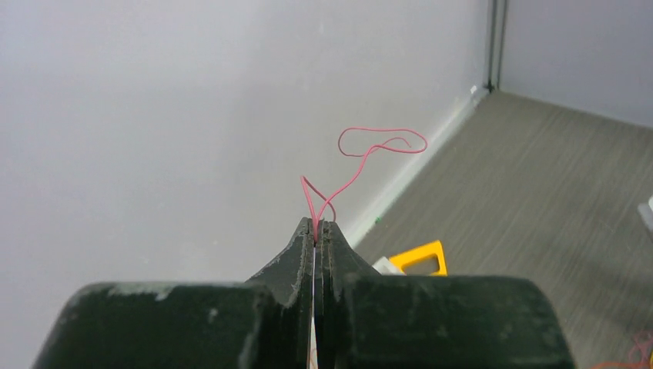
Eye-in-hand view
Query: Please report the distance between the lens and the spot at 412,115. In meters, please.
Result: 0.658 meters.
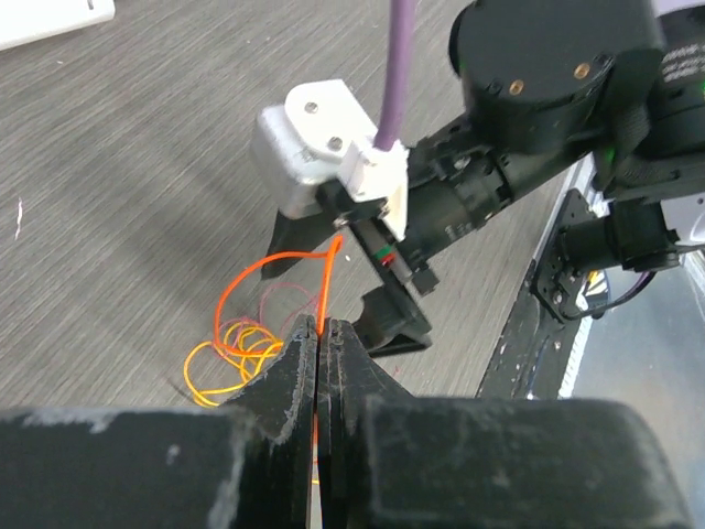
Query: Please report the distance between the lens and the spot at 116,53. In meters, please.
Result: 0.333 meters.
